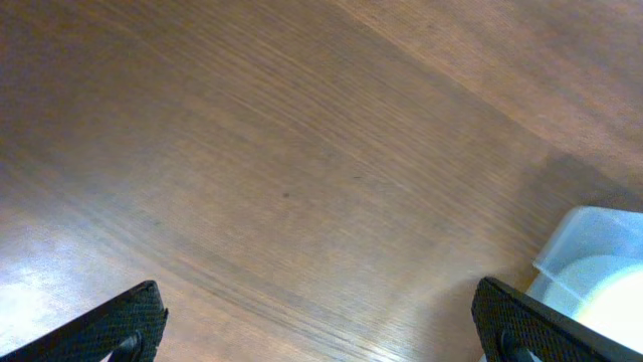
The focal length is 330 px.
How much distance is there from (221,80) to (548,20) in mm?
279

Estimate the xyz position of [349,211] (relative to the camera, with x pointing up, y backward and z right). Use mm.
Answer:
(-26, -289, 23)

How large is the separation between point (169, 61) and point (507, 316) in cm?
28.5

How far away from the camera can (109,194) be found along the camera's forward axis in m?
0.279

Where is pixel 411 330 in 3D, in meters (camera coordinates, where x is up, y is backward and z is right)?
(-0.141, -0.308, 0.084)

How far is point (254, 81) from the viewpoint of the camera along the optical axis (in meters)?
0.270

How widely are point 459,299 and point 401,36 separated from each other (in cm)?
24.2

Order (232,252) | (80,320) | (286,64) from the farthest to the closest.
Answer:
(232,252) > (286,64) > (80,320)

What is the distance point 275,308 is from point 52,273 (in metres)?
0.200

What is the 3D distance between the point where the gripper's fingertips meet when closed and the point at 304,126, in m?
0.199

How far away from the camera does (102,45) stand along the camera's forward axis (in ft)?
0.858

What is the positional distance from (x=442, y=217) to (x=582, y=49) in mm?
186

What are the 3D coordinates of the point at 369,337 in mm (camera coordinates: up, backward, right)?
(-147, -307, 44)

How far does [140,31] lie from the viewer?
0.857ft

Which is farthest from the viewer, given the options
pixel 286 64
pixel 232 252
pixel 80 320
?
pixel 232 252

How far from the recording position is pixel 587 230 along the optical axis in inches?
11.71

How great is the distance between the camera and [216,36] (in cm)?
26.4

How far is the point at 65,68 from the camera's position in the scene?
0.263 m

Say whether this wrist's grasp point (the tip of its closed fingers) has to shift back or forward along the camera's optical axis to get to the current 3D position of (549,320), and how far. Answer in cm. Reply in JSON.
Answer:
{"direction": "back", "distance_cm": 2.8}

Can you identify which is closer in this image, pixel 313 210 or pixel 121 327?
pixel 121 327

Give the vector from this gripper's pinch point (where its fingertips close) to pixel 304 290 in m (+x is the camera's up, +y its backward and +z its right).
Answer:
(-0.065, -0.203, -0.015)

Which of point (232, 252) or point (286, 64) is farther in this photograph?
point (232, 252)

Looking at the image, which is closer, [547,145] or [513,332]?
[513,332]

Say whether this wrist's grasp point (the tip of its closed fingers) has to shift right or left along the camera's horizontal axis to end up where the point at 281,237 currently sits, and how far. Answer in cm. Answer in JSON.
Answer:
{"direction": "left", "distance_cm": 3.5}

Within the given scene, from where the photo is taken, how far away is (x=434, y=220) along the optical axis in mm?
293

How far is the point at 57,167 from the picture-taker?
274 mm

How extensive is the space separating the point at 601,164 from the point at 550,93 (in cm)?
8.2
